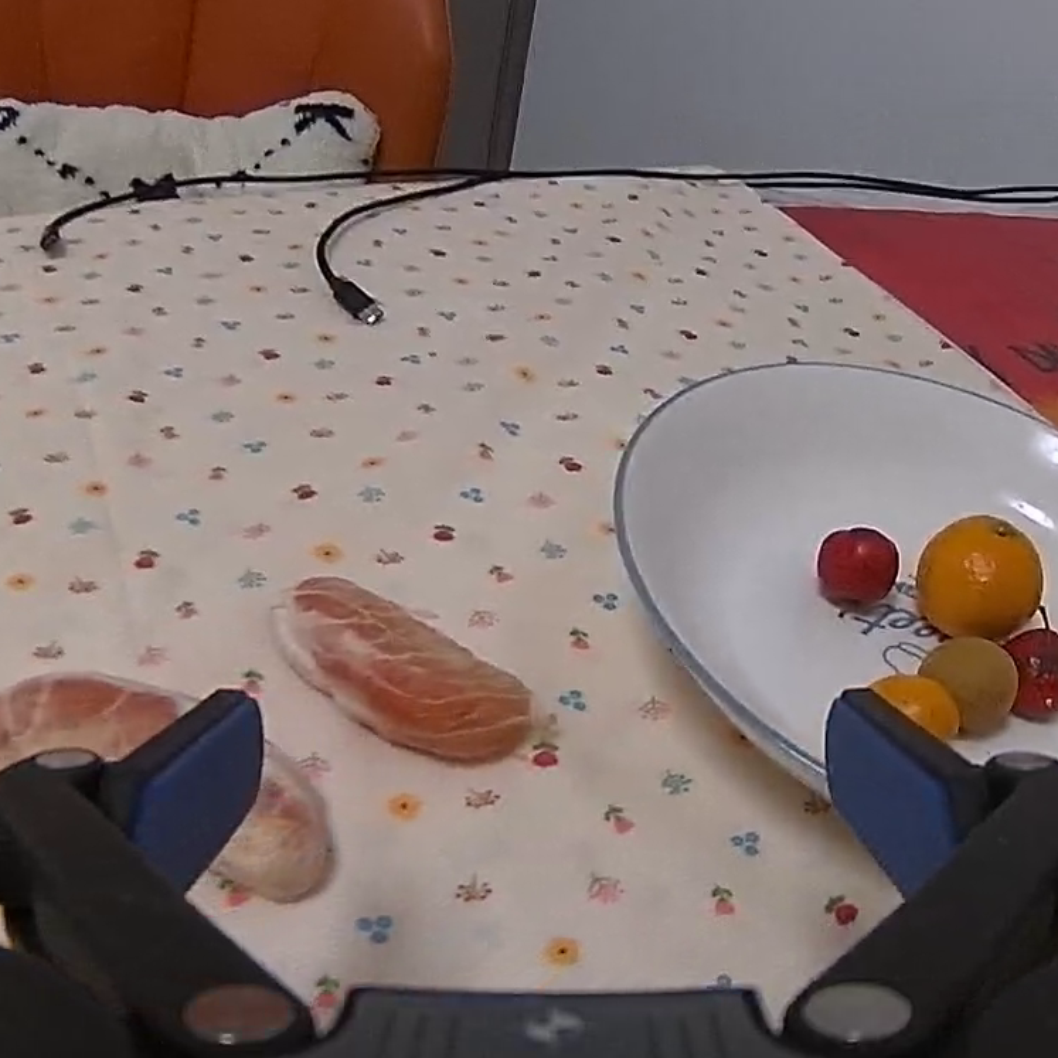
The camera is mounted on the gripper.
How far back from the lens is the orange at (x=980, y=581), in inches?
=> I'd estimate 11.0 in.
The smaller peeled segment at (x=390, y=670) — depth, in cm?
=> Looks like 23.5 cm.
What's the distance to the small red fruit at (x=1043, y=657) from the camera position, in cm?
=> 26.4 cm.
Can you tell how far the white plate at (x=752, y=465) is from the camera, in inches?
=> Maybe 12.9 in.
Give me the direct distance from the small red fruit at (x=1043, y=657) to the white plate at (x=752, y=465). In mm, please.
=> 109 mm or so.
